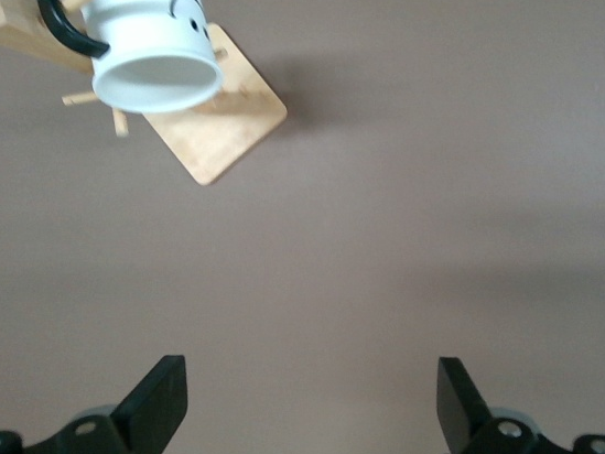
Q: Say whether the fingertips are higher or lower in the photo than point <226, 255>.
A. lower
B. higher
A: A
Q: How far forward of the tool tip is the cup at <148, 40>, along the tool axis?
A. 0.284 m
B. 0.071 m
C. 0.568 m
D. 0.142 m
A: D
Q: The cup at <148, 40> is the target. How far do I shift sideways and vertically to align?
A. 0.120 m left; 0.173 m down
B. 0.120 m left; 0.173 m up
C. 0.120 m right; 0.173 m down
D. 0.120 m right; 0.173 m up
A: B
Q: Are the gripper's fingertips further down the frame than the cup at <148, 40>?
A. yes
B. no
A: A
